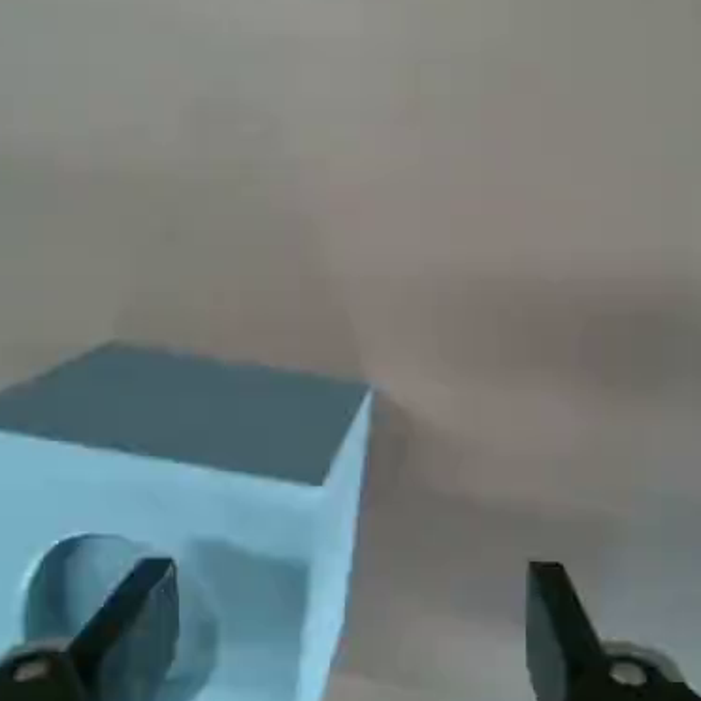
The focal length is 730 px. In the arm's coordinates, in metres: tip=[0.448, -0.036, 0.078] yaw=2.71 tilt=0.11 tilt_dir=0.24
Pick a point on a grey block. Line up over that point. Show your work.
Grey block: pixel (147, 543)
Going straight down, the gripper lands at: (395, 449)
Error right in the image ~ -0.049 m
Error up in the image ~ 0.002 m
Image right, in the arm's axes = (cos(yaw), sin(yaw)) = (cos(2.71), sin(2.71)) = (-0.908, 0.418)
Image up, in the arm's axes = (-sin(yaw), cos(yaw)) = (-0.418, -0.908)
Move = error right * image right + error up * image up = -0.049 * (-0.908, 0.418) + 0.002 * (-0.418, -0.908) = (0.044, -0.022) m
Target = tip + move = (0.448, -0.036) + (0.044, -0.022) = (0.492, -0.058) m
Length of the move = sqrt(0.044**2 + (-0.022)**2) = 0.049 m
Lined up before the move (within 0.02 m)? 0.049 >= 0.02, so no
